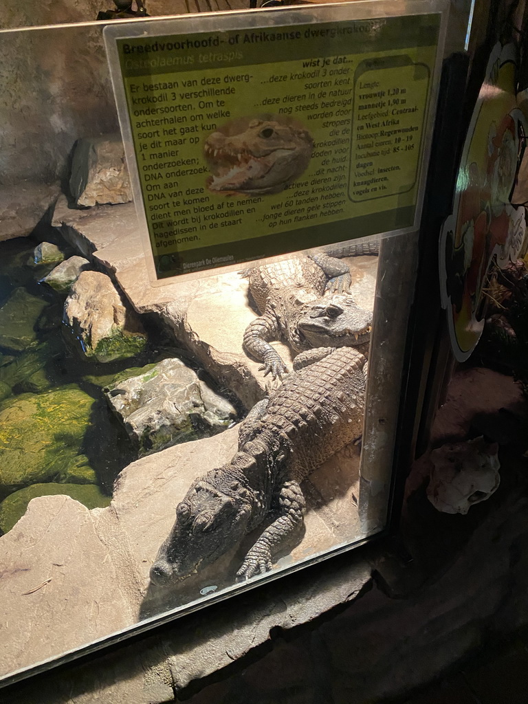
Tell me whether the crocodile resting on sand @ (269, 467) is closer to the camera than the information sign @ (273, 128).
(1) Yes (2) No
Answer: 2
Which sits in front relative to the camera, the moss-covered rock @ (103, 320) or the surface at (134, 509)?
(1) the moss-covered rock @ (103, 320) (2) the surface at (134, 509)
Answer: 2
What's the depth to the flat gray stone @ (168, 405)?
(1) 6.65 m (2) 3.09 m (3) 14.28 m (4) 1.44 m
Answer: 4
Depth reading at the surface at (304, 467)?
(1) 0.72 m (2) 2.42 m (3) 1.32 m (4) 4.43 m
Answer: 3
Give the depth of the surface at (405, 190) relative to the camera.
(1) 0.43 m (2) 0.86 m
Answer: 2
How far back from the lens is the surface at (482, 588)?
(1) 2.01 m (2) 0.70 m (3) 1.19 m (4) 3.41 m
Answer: 3
